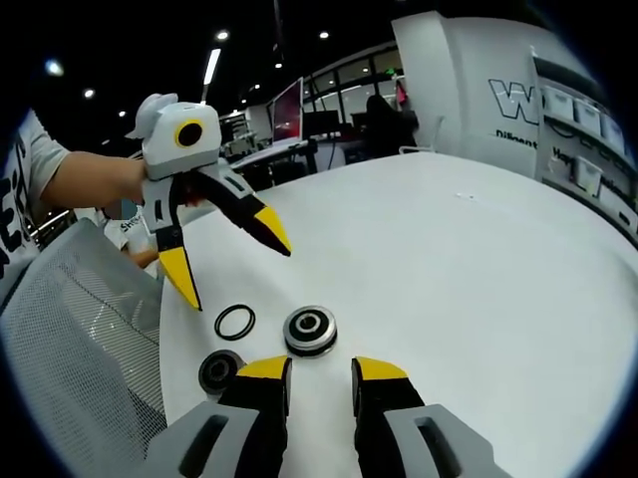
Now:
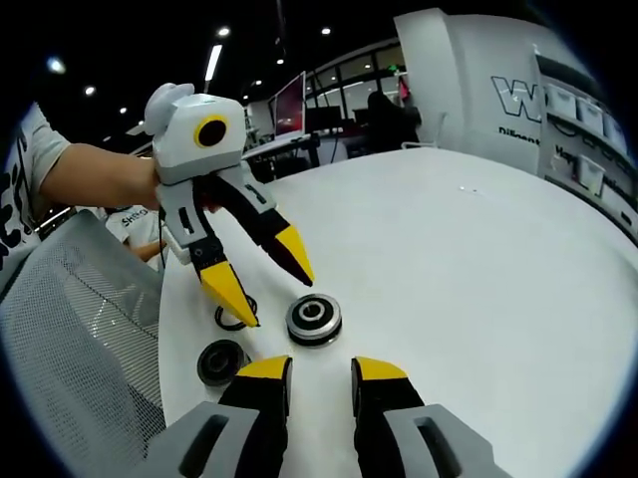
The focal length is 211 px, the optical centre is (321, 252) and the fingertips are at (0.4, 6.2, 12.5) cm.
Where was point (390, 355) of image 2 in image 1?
[389, 355]
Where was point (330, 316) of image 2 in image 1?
[326, 327]
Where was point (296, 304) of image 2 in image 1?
[292, 316]
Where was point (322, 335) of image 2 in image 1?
[318, 346]
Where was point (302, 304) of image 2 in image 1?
[298, 316]
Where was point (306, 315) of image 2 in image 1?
[303, 327]
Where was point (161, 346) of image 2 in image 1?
[162, 351]
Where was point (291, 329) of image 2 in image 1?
[288, 340]
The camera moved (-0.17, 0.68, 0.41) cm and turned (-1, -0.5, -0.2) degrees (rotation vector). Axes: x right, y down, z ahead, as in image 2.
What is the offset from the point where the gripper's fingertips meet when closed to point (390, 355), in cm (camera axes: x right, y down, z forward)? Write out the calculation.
Match in image 1: (389, 355)
Lens distortion: too large to triangulate
Estimated depth ≈ 13.2 cm
Right of the camera ≈ 4.9 cm
Down from the camera ≈ 7.3 cm
From the fingertips = (right, down, depth) - fingertips = (4.9, 7.3, 13.2) - (0.4, 6.2, 12.5) = (4.5, 1.1, 0.7) cm
Is that point where the fingertips would close? maybe
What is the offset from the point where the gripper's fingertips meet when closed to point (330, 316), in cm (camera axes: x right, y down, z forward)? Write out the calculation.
Match in image 1: (326, 327)
Lens distortion: small
With the camera's turn undone = (326, 327) rotated by (1, 0.5, 0.2) degrees = (328, 323)
Parallax in y = 323 - 316 = 7 px, too small to triangulate
Estimated depth ≈ 14.7 cm
Right of the camera = (x - centre x) · depth / focal length = (330 - 321) · 14.7 / 211 = 0.6 cm
Down from the camera = (y - centre y) · depth / focal length = (316 - 252) · 14.7 / 211 = 4.5 cm
From the fingertips = (right, down, depth) - fingertips = (0.6, 4.5, 14.7) - (0.4, 6.2, 12.5) = (0.2, -1.7, 2.2) cm
Is that point where the fingertips would close? no
